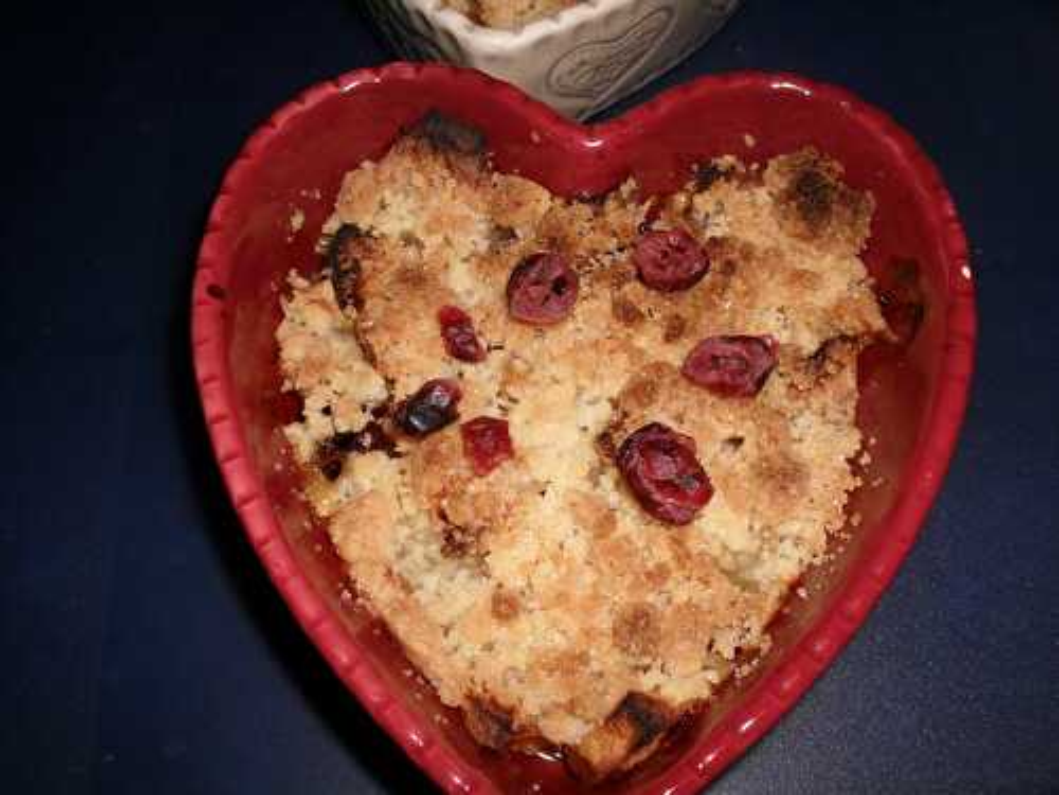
Q: How far does the camera sit from the crumble dessert at (577,425)? Tell me briefly.
A: The crumble dessert at (577,425) sits 25.6 centimetres from the camera.
Q: Is it the dried cranberry at (663,473) or pixel (104,668) that's closer to the camera? Use a full sentence.
A: Out of the dried cranberry at (663,473) and pixel (104,668), closest to the camera is the dried cranberry at (663,473).
Q: Where along the depth axis is pixel (384,232), counting from the camera? Use a full sentence.
A: Seen from the camera, pixel (384,232) lies at a depth of 26.9 centimetres.
